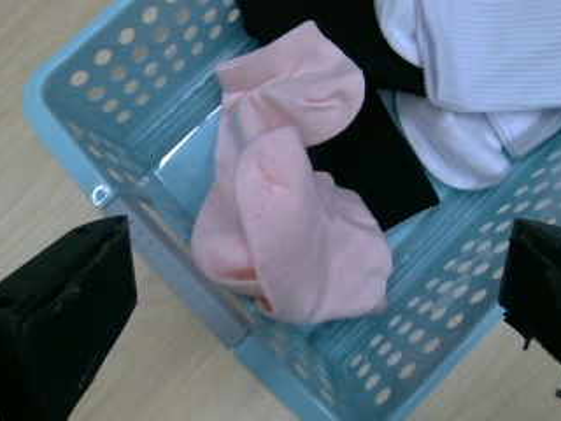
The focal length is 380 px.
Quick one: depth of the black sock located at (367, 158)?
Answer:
23.5 centimeters
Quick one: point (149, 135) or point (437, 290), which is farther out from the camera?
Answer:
point (149, 135)
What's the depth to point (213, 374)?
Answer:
23.2 centimeters
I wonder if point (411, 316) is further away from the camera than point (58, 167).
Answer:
no
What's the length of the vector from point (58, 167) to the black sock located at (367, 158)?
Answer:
19.7 centimeters
